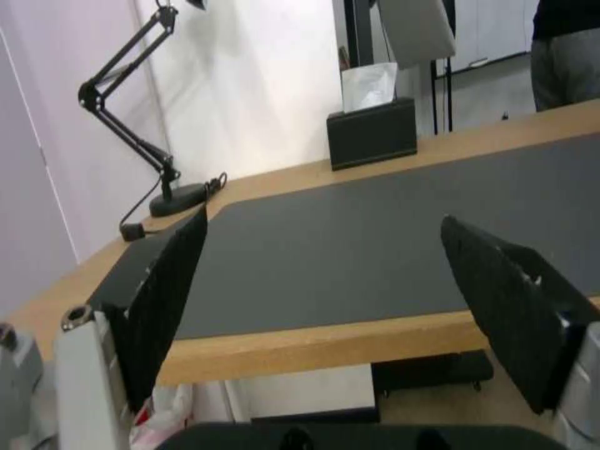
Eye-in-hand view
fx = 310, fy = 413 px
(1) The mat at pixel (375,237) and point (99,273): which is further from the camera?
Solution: Point (99,273)
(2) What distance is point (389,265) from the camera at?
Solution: 32.6 cm
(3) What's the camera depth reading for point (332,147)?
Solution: 70.4 cm
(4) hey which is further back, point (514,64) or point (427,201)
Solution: Point (514,64)
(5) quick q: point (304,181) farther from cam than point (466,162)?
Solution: Yes
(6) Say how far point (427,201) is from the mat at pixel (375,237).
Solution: 11.3 cm
